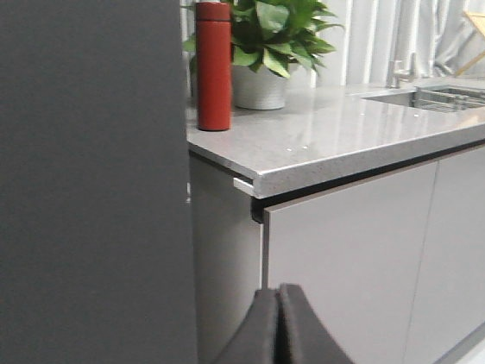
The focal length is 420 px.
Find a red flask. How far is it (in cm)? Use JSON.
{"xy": [213, 65], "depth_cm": 83.0}
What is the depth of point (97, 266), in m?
0.488
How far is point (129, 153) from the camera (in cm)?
47.4
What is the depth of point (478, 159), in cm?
111.7
